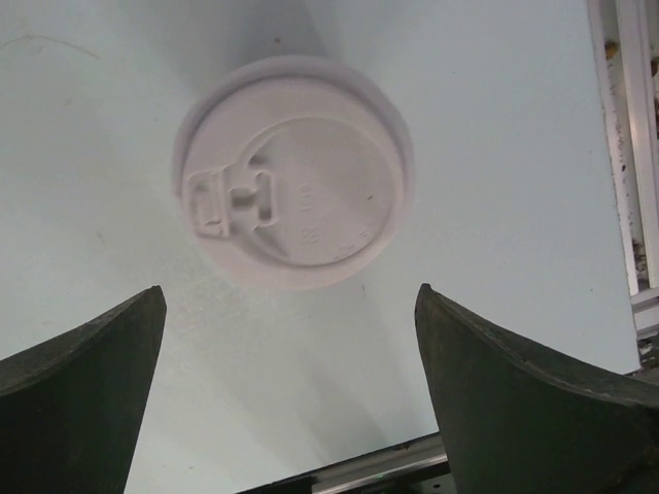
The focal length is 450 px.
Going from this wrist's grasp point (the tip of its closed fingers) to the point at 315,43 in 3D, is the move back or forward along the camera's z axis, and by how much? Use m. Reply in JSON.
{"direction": "forward", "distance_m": 0.075}

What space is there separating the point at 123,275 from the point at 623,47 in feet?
1.056

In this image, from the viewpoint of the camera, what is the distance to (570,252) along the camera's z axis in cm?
30.5

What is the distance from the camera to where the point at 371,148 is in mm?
149

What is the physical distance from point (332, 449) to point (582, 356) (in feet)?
0.721

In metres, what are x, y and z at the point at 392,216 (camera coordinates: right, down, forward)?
(0.022, -0.011, 0.162)

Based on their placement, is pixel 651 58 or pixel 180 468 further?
pixel 180 468

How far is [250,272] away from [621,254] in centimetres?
26.4

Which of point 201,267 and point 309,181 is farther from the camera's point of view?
point 201,267

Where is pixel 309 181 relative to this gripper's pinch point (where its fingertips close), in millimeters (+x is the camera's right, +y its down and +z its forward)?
(7, -39, 5)

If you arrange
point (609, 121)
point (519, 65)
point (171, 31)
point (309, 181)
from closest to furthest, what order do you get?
point (309, 181) → point (171, 31) → point (519, 65) → point (609, 121)

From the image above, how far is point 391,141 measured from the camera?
15.0cm

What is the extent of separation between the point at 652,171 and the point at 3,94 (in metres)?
0.384

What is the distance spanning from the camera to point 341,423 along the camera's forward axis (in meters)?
0.381

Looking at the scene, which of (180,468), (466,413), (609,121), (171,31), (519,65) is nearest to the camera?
(466,413)

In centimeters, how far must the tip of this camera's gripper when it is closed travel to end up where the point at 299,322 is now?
17.4

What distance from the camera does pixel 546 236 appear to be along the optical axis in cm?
29.6

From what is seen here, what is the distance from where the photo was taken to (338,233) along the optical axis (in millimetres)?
165

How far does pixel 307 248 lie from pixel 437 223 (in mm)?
141

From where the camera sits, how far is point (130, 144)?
24.2 centimetres

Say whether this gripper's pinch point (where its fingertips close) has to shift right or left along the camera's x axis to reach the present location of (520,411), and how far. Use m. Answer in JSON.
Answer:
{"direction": "right", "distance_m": 0.049}

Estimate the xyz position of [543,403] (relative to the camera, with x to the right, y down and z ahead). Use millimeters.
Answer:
(36, 26, 77)

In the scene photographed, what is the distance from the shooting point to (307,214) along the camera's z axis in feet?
0.525

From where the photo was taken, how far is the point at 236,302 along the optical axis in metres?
0.305

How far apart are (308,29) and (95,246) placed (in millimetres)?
185

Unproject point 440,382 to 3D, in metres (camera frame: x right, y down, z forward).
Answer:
(0.031, 0.038, 0.127)

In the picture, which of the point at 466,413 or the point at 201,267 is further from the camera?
the point at 201,267
